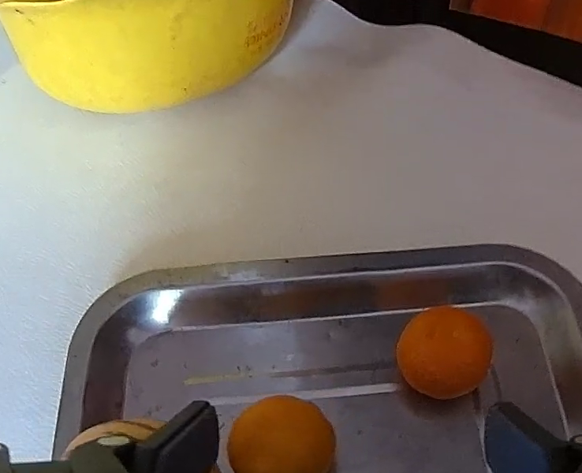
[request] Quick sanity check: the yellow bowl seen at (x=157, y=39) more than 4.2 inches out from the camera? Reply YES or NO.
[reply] YES
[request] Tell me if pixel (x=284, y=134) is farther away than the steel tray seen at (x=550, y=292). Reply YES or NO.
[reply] YES
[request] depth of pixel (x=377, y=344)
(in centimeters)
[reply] 22.0 centimeters
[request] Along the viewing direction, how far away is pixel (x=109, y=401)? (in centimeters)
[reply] 20.5 centimeters
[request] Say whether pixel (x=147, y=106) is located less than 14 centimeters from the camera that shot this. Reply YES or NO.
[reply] NO
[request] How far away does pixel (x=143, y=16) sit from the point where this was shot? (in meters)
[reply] 0.245 meters
